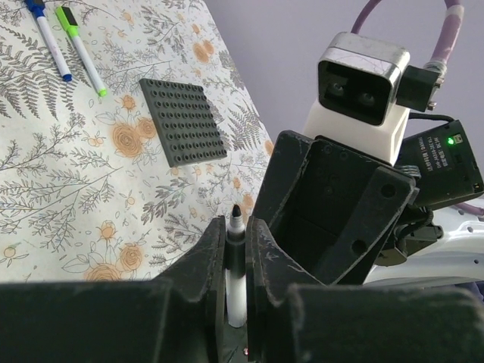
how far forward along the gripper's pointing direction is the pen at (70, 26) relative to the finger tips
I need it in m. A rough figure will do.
0.29 m
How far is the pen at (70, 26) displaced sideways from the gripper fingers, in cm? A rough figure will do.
left 20 cm
